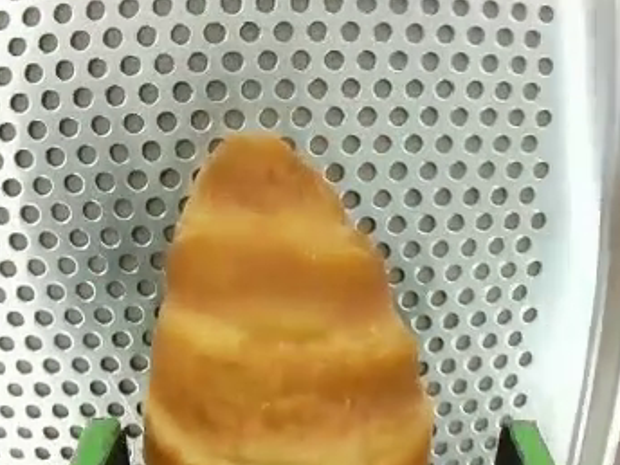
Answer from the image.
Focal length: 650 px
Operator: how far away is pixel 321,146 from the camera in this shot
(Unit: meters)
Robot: 0.161 m
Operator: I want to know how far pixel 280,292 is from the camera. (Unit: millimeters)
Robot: 129 mm
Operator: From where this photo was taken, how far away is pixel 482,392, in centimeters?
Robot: 18.2 cm
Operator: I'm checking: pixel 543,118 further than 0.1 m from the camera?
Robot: yes
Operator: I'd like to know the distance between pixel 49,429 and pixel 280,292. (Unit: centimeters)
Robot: 9.1 cm
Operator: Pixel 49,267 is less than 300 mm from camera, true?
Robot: yes
